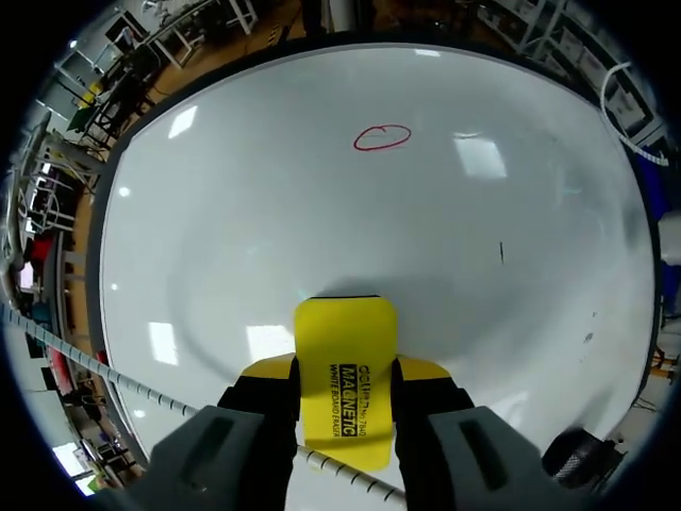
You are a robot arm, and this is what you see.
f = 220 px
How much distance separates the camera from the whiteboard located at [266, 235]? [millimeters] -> 140
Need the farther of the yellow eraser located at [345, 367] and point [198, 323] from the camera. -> point [198, 323]
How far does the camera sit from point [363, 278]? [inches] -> 5.1
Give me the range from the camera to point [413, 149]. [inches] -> 5.4
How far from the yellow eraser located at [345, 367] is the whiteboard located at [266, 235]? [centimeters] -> 9.5
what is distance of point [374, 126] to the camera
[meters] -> 0.142
